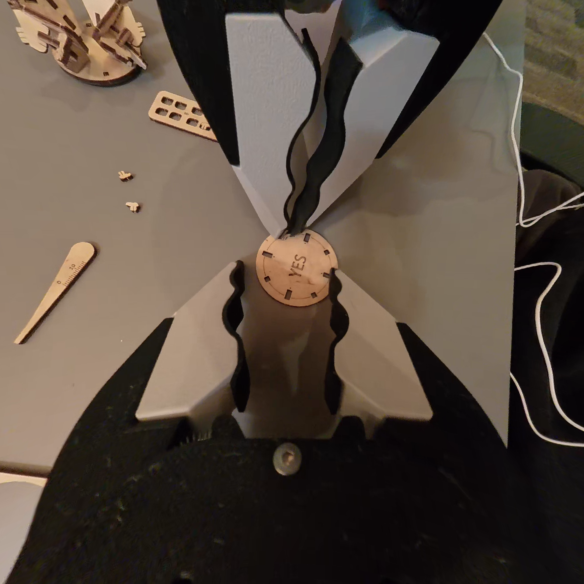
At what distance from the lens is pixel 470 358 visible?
16.2cm

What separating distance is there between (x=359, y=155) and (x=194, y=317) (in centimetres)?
9.4

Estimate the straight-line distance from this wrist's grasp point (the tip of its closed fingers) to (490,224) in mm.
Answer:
163

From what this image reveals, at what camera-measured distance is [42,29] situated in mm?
139

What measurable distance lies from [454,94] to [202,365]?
0.299 metres

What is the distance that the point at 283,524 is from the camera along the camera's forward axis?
42 mm

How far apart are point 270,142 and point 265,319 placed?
3.65 inches

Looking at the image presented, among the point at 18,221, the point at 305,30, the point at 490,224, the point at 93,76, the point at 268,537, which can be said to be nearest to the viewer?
the point at 268,537

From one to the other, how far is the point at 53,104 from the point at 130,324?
6.06 inches

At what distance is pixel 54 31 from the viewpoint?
0.461 ft

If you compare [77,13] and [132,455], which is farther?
[77,13]

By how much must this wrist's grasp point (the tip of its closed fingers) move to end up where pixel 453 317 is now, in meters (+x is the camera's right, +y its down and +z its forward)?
(0.110, 0.032, 0.014)

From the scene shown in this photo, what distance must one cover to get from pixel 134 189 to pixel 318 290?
0.430 ft

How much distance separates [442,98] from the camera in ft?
0.701

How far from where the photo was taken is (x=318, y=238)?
0.162 meters

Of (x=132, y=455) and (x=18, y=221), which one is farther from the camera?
(x=18, y=221)

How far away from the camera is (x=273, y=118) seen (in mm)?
80

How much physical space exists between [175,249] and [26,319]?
0.082 meters

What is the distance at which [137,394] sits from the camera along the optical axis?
0.066 m

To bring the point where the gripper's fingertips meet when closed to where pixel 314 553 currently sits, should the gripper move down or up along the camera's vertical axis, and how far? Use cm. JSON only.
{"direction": "down", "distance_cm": 5.6}

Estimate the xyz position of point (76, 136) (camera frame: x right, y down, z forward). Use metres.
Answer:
(-0.136, -0.098, 0.155)

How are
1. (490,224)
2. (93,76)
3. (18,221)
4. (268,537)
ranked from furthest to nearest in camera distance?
(490,224)
(93,76)
(18,221)
(268,537)

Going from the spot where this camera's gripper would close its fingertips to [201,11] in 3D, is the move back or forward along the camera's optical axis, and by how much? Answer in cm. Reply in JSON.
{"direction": "back", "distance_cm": 9.7}

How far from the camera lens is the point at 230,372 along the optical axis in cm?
7.2

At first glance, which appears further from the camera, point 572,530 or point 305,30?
point 572,530

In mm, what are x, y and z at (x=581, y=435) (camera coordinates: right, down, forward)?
(172, 85, 145)

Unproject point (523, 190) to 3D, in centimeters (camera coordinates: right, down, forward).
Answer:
(20.0, -8.8, 21.2)
